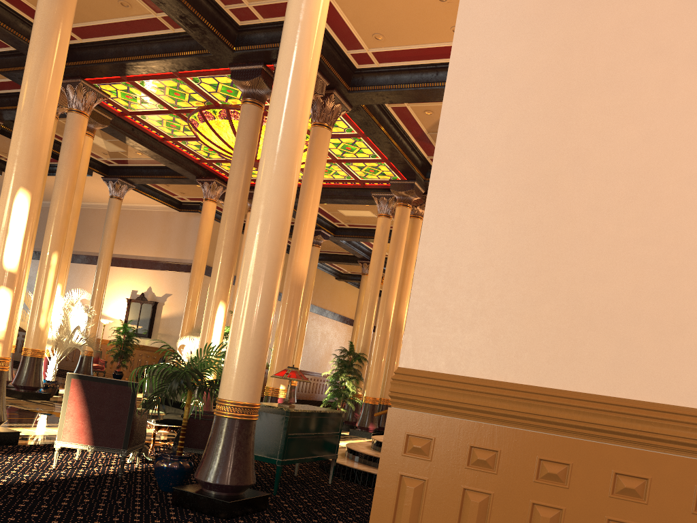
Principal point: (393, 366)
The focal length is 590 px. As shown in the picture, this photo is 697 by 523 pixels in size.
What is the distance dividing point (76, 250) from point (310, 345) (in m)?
10.1

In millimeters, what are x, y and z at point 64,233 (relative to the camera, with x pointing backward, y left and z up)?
(-10978, 6172, 2480)

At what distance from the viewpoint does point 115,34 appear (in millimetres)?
9631

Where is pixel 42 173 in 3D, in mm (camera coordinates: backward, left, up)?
(-6369, 3824, 2083)

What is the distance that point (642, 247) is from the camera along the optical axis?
2.56m

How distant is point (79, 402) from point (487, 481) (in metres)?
4.39

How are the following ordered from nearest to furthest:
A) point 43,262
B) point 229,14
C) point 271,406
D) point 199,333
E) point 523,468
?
point 523,468, point 271,406, point 229,14, point 43,262, point 199,333

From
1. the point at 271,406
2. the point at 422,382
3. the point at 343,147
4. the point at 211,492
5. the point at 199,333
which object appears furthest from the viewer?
the point at 199,333

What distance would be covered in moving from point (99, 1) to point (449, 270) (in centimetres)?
901

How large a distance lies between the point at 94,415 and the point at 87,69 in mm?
7900

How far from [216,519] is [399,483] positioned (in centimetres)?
239

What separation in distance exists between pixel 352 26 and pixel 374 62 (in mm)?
883

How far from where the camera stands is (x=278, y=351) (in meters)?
9.76

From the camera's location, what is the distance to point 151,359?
20.5 meters

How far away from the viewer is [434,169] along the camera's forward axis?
116 inches

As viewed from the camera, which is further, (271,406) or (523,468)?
(271,406)

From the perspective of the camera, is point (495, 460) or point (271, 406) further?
point (271, 406)

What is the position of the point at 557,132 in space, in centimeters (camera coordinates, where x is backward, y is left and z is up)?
(-274, -74, 109)

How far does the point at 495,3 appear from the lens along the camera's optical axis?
9.56 feet

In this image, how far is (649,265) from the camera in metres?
2.54

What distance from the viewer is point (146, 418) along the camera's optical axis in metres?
6.03

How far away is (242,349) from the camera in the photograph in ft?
16.1

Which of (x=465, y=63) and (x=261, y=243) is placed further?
(x=261, y=243)
